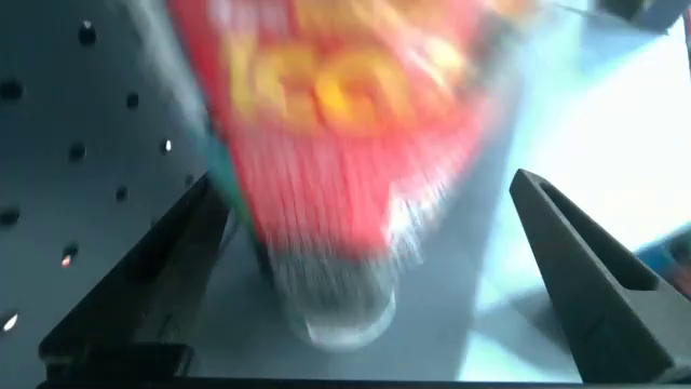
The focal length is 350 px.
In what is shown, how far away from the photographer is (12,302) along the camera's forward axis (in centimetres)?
10.5

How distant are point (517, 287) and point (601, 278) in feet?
0.466

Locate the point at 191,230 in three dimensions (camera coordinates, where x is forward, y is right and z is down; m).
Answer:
(0.092, -0.040, 0.008)

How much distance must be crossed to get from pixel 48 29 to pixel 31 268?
2.76 inches

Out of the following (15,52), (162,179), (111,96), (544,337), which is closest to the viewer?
(15,52)

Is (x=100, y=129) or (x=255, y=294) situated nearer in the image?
(x=100, y=129)

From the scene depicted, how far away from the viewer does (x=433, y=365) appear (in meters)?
0.189

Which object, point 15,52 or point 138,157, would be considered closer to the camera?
point 15,52

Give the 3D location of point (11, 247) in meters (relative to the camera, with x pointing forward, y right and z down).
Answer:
(0.100, -0.096, 0.014)

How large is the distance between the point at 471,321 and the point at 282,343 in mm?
107

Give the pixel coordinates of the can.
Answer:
(346, 129)

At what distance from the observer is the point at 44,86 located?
9.3cm

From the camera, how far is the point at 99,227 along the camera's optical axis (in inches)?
4.96

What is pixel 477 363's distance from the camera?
189 millimetres

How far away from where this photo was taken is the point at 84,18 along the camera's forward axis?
0.096m

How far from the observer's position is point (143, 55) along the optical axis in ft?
0.385

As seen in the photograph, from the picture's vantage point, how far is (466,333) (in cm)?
19.7
